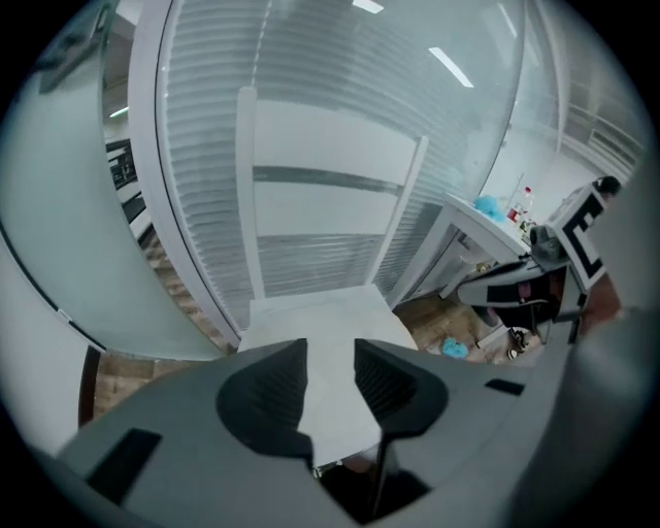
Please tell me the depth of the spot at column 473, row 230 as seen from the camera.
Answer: 36 cm
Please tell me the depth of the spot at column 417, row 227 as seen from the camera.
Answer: 56 cm
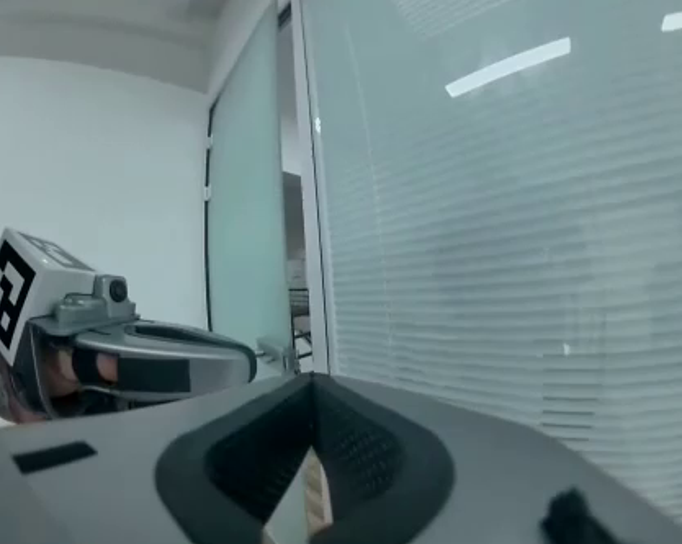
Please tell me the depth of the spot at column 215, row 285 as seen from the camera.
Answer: 116 cm
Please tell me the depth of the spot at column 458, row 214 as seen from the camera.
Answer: 41 cm
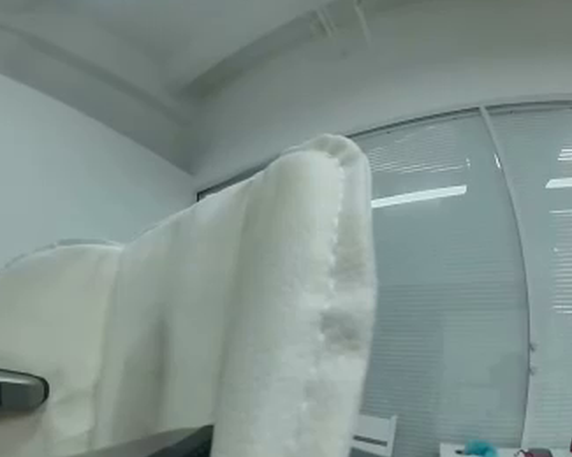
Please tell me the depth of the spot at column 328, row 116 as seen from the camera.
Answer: 188 cm
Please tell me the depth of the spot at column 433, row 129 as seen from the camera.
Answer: 152 cm
